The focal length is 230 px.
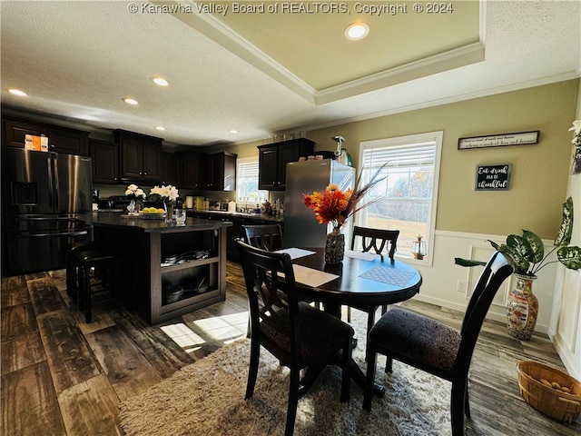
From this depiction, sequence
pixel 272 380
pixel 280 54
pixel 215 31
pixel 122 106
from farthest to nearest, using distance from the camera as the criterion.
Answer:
pixel 122 106 → pixel 280 54 → pixel 215 31 → pixel 272 380

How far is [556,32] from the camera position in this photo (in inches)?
65.1

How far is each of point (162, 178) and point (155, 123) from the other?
1.57m

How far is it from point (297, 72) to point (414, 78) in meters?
1.21

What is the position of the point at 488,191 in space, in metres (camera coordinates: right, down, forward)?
(2.19, -0.30, 2.57)

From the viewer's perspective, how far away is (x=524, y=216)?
2.41m

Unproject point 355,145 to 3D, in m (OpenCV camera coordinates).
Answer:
(0.99, -1.10, 3.54)

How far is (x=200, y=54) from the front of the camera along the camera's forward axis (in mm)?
2053

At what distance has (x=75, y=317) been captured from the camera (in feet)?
7.46

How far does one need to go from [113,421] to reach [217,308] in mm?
1349

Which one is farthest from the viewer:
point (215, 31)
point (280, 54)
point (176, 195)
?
point (176, 195)

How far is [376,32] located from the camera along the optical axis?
1.90m

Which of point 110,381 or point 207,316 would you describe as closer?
point 110,381

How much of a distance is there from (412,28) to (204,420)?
3.04 metres

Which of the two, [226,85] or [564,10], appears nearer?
[564,10]

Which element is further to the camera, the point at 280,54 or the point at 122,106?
the point at 122,106

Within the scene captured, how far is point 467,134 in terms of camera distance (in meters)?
2.68

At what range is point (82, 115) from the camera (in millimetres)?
3863

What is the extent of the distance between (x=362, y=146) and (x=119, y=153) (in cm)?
459

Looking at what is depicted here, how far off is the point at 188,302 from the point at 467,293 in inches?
125

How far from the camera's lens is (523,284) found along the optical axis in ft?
7.14

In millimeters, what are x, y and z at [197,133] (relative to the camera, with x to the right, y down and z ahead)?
(-1887, -1721, 4707)

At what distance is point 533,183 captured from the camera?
2.35 meters
